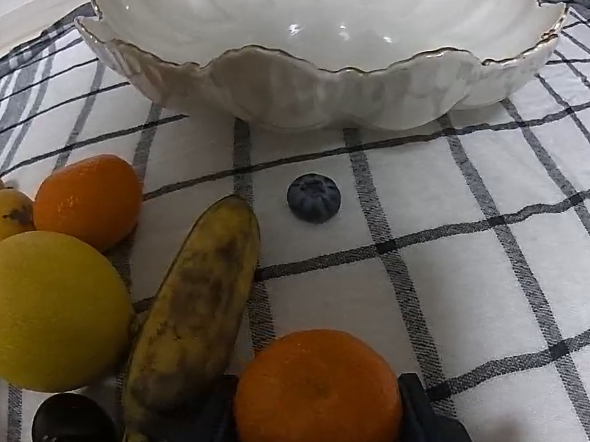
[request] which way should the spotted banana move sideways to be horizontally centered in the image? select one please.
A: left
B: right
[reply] B
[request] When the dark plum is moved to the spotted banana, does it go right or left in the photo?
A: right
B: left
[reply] A
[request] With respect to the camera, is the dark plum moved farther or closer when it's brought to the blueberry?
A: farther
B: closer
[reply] A
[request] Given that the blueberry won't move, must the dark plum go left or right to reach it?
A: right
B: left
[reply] A
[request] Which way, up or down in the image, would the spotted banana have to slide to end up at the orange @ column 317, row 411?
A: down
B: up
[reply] A
